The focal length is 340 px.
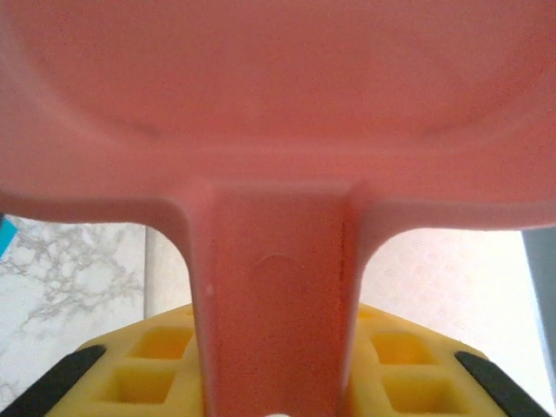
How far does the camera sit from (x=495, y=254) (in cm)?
83.7

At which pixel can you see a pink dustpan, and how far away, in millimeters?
[278,104], 78 millimeters

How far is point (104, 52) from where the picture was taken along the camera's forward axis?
75 millimetres

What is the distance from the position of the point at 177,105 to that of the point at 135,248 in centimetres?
76.1

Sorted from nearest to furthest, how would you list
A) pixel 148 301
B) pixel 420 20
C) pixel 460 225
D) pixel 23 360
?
pixel 460 225, pixel 420 20, pixel 23 360, pixel 148 301

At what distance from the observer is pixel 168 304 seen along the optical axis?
824 millimetres

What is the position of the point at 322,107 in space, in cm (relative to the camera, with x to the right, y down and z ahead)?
(1.1, -2.3, 7.8)

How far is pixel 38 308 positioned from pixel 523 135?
54.9cm

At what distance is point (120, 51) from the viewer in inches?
2.96

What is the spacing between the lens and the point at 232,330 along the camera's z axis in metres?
0.061

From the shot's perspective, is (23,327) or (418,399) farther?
(23,327)

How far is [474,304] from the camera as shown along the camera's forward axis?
814 mm

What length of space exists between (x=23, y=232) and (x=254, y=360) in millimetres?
489

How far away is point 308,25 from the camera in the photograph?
73 millimetres

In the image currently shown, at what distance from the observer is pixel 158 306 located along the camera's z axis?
82.4 centimetres

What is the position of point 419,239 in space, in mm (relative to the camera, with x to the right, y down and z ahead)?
(359, 82, 854)

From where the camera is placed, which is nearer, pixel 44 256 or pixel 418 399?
pixel 418 399

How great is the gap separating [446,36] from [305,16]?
0.030 m
